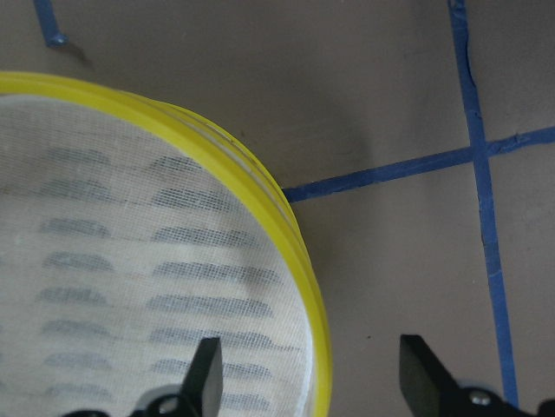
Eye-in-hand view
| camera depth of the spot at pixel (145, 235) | 17.8 cm |
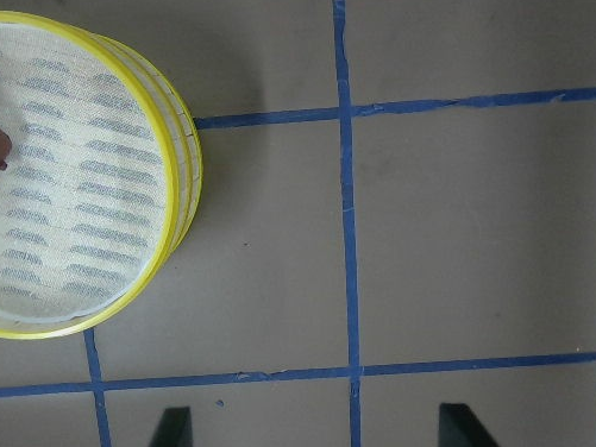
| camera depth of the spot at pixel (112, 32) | 45.6 cm |
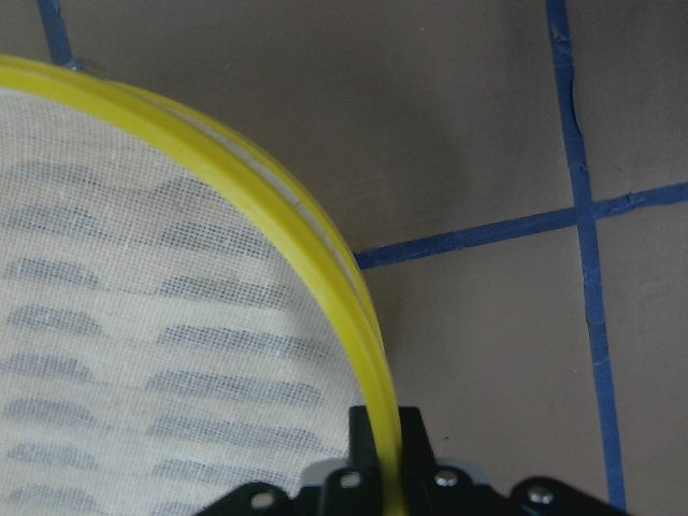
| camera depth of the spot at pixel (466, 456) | 28.3 cm |
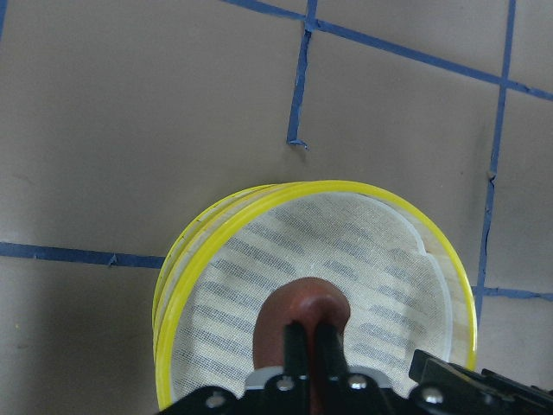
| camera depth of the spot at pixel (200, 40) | 34.5 cm |
